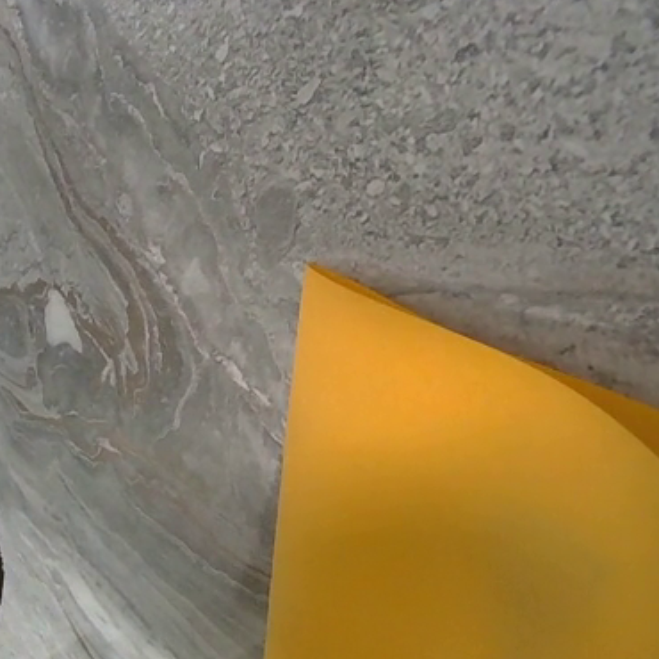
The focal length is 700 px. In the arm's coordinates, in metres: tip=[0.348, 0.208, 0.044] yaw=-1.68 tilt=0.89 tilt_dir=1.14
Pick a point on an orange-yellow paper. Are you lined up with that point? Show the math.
Orange-yellow paper: at (488, 542)
Where the gripper would land if it went straight down: (395, 470)
Offset right in the picture ≈ 0.017 m
Offset up in the picture ≈ -0.005 m
Picture right, in the arm's axes = (cos(yaw), sin(yaw)) = (cos(-1.68), sin(-1.68)) = (-0.109, -0.994)
Picture up, in the arm's axes = (-sin(yaw), cos(yaw)) = (0.994, -0.109)
Move = offset right × picture right + offset up × picture up = 0.017 × (-0.109, -0.994) + (-0.005) × (0.994, -0.109) = (-0.007, -0.016) m
Goal = tip + move = (0.348, 0.208) + (-0.007, -0.016) = (0.341, 0.192) m
Distance to move = √((-0.007)² + (-0.016)²) = 0.017 m
Lined up (within 0.02 m)? 0.017 < 0.02, so yes
